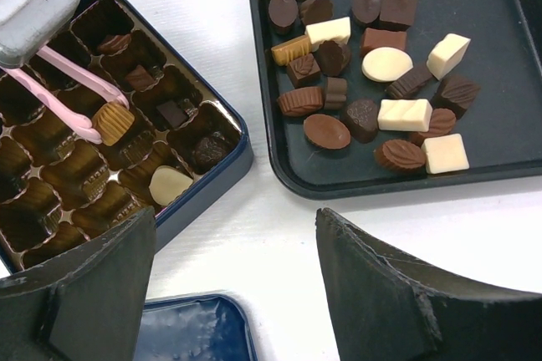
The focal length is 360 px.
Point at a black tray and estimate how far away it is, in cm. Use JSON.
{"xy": [524, 127], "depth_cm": 27.9}
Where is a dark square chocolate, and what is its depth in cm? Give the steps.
Position in the image: (398, 5)
Edges: (380, 10), (415, 14)
Apparent span = √((415 − 380)² + (14 − 10)²) = 35 px
Real span ≈ 2.8 cm
Distance from the camera = focal length × real span / apparent span = 360 × 2.8 / 35 = 28.8 cm
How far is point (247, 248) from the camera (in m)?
0.280
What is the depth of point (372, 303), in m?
0.085
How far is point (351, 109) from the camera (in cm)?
28.1
